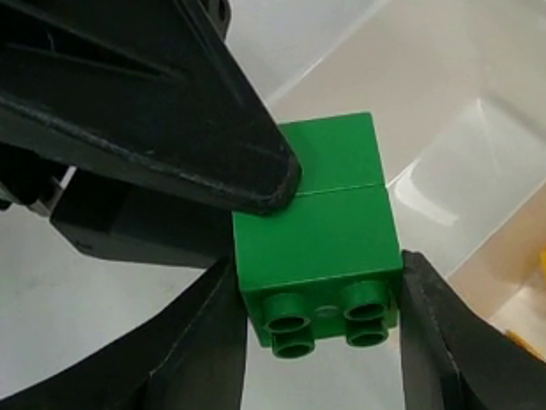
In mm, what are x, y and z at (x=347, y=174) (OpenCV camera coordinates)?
(15, -6, 140)

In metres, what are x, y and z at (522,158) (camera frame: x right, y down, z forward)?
(0.122, -0.023, 0.330)

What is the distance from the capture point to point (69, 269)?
429 millimetres

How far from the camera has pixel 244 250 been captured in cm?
13.5

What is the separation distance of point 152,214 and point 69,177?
0.034 meters

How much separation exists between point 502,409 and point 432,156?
0.295 metres

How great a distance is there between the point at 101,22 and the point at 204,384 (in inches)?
3.59

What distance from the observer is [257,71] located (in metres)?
0.440

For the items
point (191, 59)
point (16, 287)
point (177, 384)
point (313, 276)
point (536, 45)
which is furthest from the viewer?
point (16, 287)

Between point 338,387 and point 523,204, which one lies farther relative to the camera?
point 338,387

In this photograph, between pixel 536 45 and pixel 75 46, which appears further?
pixel 536 45

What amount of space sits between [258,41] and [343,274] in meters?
0.345

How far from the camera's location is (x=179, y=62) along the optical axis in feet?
0.493

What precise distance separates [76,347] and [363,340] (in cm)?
28.7

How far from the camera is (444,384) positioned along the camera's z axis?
80mm

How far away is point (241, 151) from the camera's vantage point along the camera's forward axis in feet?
0.457

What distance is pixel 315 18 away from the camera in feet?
1.445

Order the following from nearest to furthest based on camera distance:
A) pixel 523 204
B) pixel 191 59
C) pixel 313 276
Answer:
pixel 313 276, pixel 191 59, pixel 523 204

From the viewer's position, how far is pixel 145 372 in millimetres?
89

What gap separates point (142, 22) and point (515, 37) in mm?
194

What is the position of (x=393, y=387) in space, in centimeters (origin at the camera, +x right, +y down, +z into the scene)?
(5.4, 8.1, 30.9)

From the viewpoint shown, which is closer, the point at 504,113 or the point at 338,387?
the point at 338,387

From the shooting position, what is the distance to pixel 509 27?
0.291 meters
